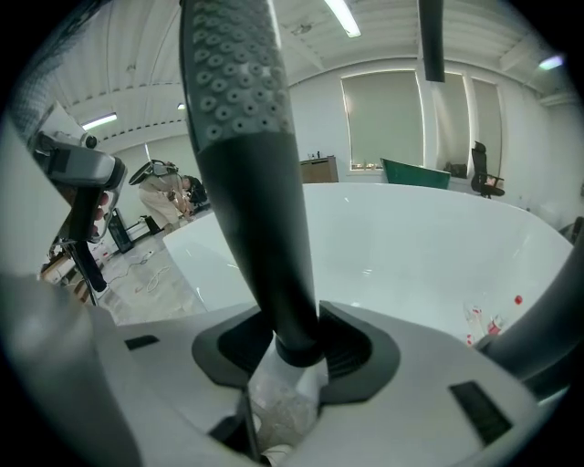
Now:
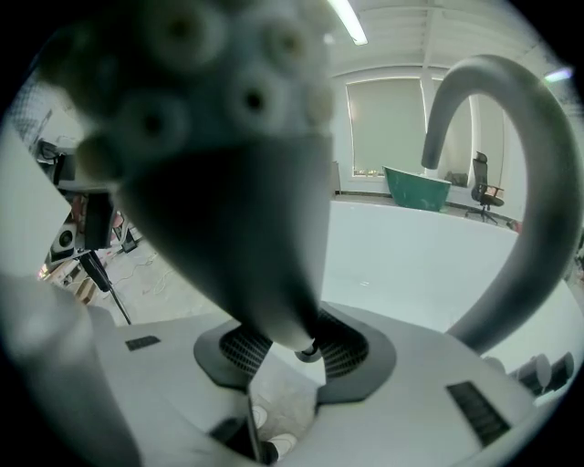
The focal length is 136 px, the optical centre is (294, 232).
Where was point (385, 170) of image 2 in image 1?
[383, 162]
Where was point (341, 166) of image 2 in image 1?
[339, 160]
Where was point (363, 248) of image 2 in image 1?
[366, 232]
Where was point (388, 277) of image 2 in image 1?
[394, 264]
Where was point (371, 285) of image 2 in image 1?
[377, 274]
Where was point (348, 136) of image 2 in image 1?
[344, 130]
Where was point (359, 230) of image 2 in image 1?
[361, 212]
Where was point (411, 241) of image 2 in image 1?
[418, 221]
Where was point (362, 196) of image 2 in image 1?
hidden
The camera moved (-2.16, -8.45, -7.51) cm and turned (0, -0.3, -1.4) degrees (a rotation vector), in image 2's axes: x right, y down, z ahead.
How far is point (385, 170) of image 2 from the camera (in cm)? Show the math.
Match in image 1: (383, 162)
Lens distortion: too large to triangulate
Depth by eye ≈ 215.3 cm
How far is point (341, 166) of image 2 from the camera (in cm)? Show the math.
Match in image 1: (339, 160)
Lens distortion: too large to triangulate
Depth by eye ≈ 310.1 cm
